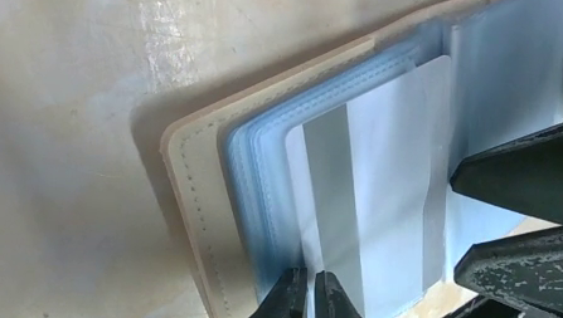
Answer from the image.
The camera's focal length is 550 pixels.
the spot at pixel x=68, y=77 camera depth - 10 centimetres
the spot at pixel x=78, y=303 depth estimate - 12 centimetres
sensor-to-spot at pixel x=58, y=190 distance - 11 centimetres
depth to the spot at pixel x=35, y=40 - 10 centimetres
